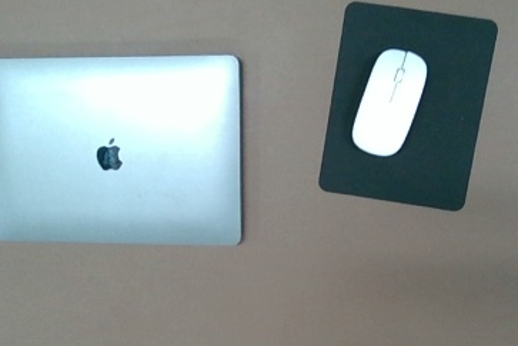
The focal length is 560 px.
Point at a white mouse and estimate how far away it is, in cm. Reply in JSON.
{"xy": [395, 86], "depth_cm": 58.3}
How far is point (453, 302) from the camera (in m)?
0.636
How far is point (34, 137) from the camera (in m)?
0.643
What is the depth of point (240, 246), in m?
0.645
